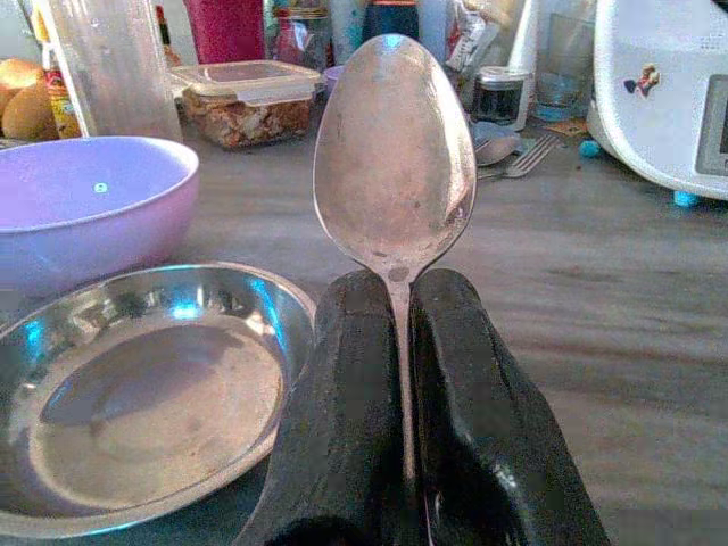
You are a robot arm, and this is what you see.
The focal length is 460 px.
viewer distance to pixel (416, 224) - 12.0 cm
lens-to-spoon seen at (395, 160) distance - 12.4 cm
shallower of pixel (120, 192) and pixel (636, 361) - Pixel (636, 361)
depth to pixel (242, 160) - 42.6 cm
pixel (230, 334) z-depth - 21.0 cm
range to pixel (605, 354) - 19.5 cm
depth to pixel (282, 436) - 6.1 cm
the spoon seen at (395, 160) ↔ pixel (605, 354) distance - 13.5 cm
